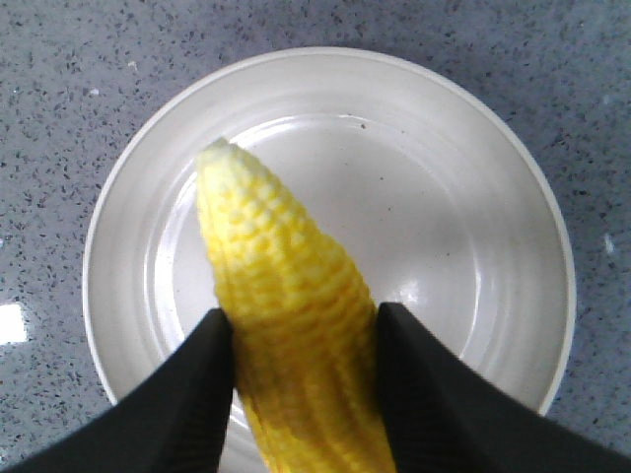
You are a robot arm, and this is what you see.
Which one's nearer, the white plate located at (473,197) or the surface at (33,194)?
white plate located at (473,197)

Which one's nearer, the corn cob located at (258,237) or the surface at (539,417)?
surface at (539,417)

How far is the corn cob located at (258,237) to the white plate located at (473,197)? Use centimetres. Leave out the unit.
12.1

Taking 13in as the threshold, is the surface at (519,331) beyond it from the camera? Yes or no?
no

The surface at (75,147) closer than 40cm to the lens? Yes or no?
yes

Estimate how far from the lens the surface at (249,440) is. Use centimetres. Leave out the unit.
22.1

